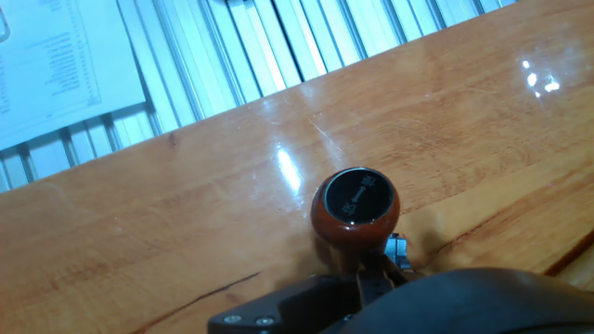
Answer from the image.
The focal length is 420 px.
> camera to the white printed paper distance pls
426 millimeters
